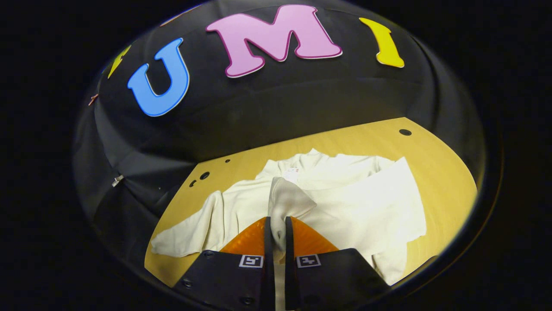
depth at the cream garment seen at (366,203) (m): 0.21
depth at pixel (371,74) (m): 0.31
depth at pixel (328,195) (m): 0.27
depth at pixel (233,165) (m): 0.55
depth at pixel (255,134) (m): 0.53
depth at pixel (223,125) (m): 0.48
